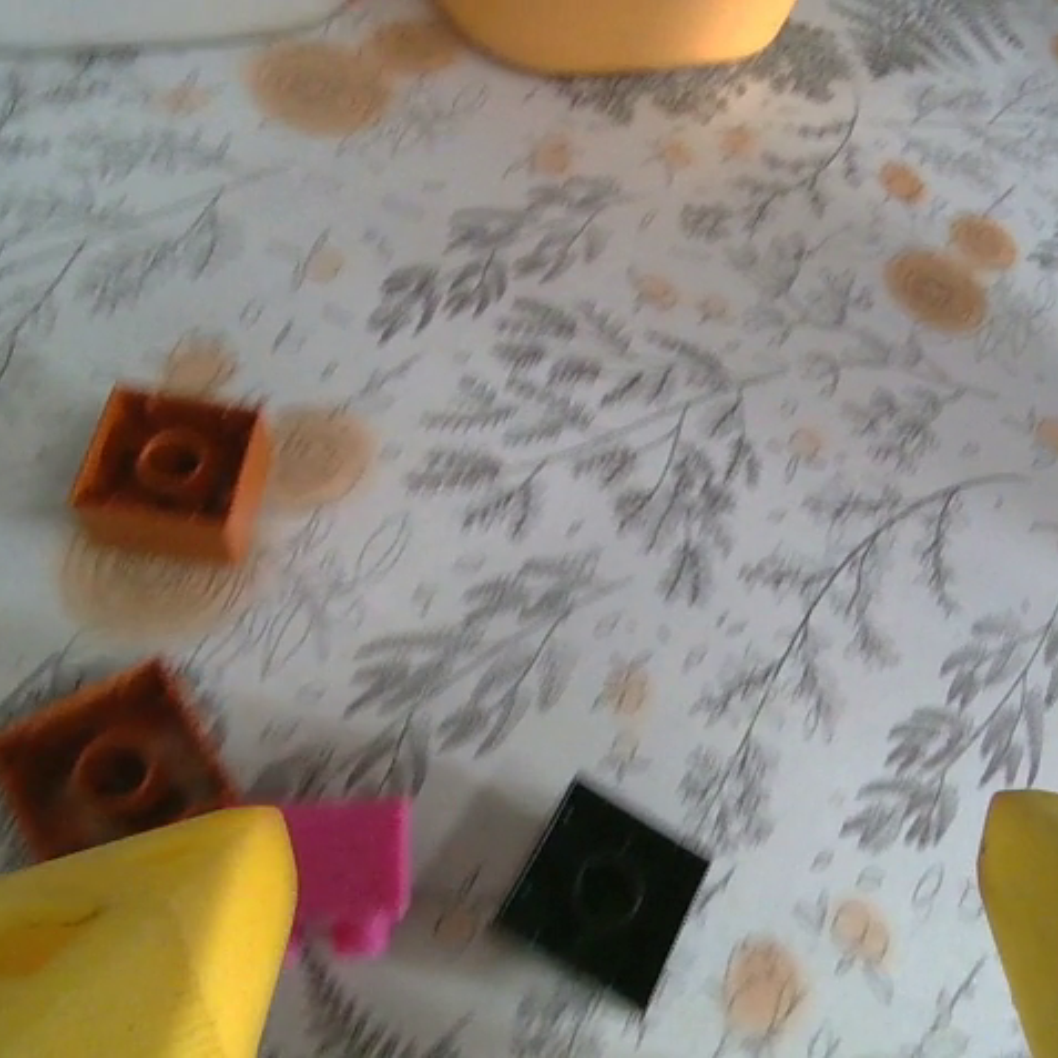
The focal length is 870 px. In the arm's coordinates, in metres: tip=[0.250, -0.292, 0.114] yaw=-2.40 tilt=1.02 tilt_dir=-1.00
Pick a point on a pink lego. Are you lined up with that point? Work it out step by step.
Pink lego: at (353, 846)
Spot straight below the gripper: (529, 929)
Offset right in the image ≈ -0.033 m
Offset up in the image ≈ 0.011 m
Image right, in the arm's axes = (cos(yaw), sin(yaw)) = (cos(-2.40), sin(-2.40)) = (-0.737, -0.675)
Image up, in the arm's axes = (-sin(yaw), cos(yaw)) = (0.675, -0.737)
Move = offset right * image right + offset up * image up = -0.033 * (-0.737, -0.675) + 0.011 * (0.675, -0.737) = (0.032, 0.014) m
Target = tip + move = (0.250, -0.292) + (0.032, 0.014) = (0.282, -0.278) m
Length of the move = sqrt(0.032^2 + 0.014^2) = 0.035 m
Lined up (within 0.02 m)? 0.035 >= 0.02, so no
